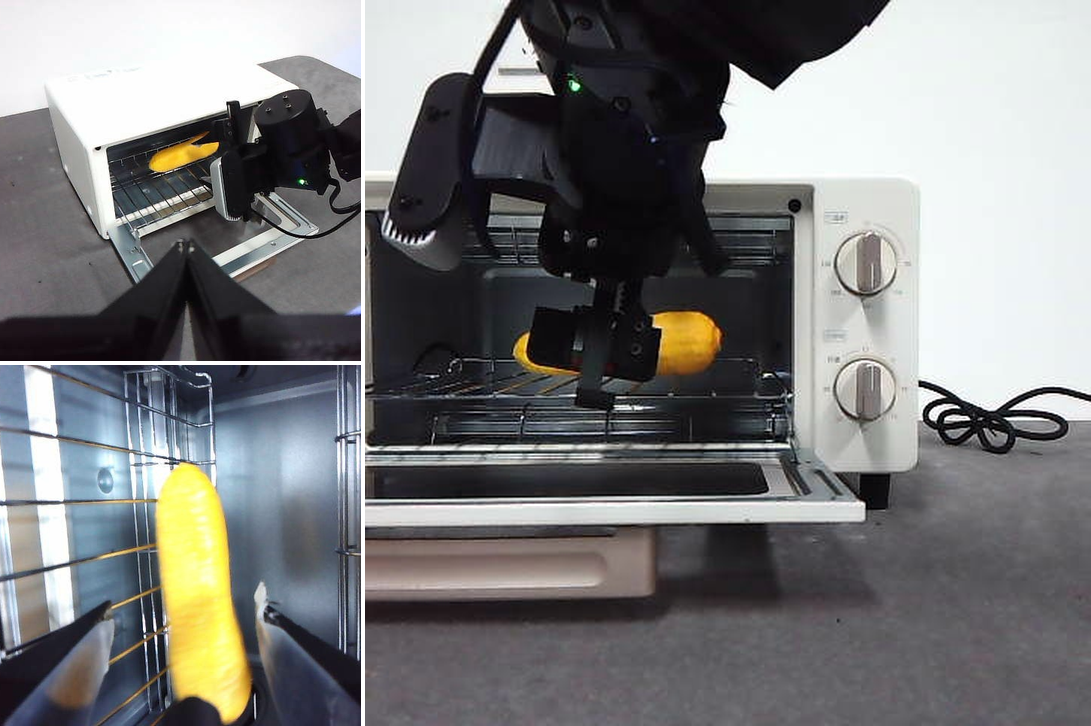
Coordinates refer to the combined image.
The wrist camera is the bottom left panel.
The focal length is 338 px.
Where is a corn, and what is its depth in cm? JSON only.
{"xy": [200, 605], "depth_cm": 12.8}
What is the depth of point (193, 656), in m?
0.130
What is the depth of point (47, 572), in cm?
20.7
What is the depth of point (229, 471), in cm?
34.5
